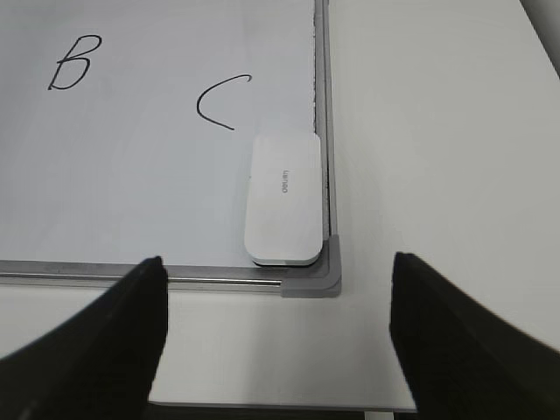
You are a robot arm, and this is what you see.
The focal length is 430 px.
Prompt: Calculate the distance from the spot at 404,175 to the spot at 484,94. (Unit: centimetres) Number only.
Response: 14.3

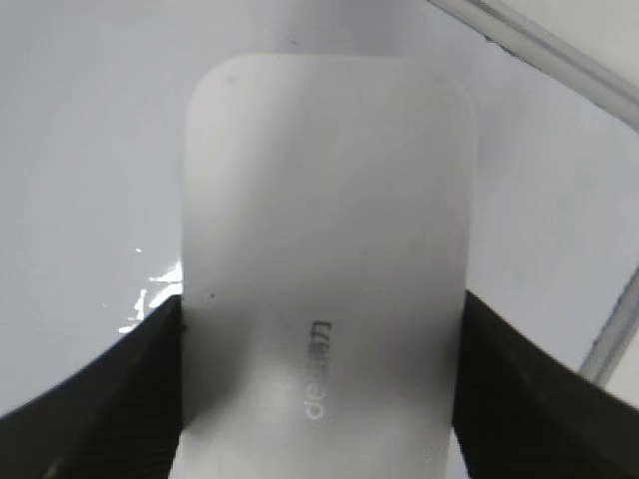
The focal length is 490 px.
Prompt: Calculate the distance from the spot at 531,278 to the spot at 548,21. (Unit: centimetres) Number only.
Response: 14.1

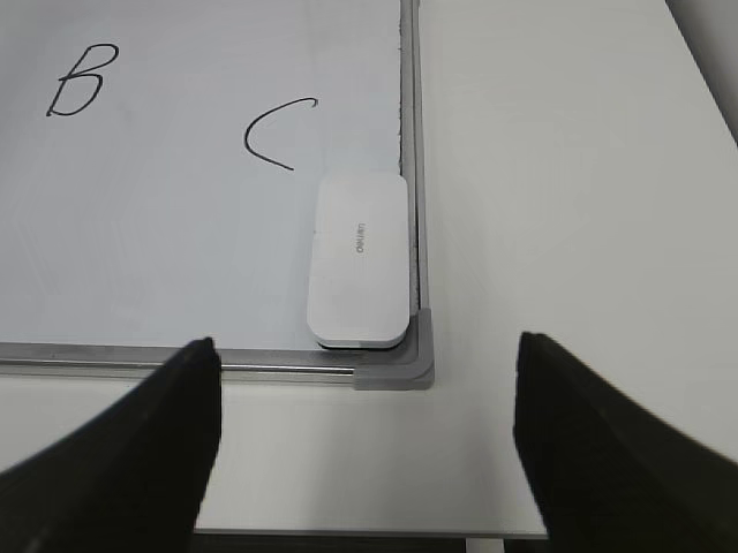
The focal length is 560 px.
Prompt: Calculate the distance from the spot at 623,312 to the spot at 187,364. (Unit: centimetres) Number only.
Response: 32.1

